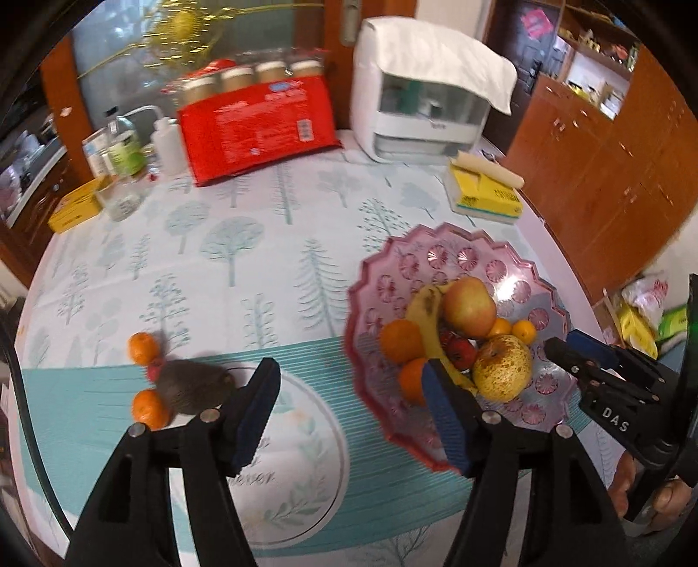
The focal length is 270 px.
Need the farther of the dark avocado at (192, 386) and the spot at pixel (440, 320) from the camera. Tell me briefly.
The spot at pixel (440, 320).
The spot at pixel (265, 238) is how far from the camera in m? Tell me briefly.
0.361 m.
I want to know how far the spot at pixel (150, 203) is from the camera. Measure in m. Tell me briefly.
0.396 m from the camera.
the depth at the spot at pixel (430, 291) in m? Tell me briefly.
I'd say 0.286 m.
